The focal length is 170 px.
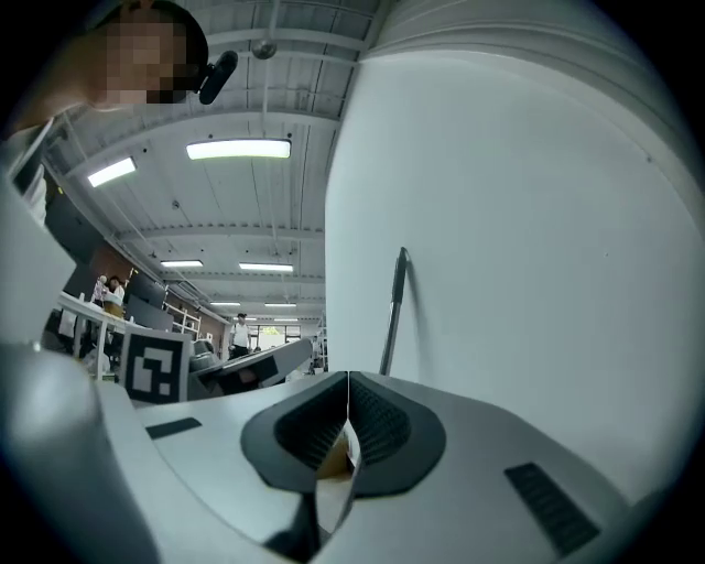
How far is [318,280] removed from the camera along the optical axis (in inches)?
204.61

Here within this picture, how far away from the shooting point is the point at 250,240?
128.52 inches

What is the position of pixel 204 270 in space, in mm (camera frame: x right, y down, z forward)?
(-4321, -428, 3931)

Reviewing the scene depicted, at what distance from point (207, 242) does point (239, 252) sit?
0.79m

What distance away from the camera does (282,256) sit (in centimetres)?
396.0

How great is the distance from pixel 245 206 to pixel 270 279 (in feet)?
8.58

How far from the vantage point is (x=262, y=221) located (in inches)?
113.49

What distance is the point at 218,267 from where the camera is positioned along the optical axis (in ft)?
12.85

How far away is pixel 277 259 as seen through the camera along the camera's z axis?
4.02 m

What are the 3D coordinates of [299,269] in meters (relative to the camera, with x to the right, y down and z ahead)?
(-1.508, -0.448, 4.634)

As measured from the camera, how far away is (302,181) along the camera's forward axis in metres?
2.26

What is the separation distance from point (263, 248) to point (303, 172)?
2126 mm

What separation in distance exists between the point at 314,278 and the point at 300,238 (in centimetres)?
210.8

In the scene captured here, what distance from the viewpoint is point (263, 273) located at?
4625 mm

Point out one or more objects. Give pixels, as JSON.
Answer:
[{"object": "broom", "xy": [393, 314]}]
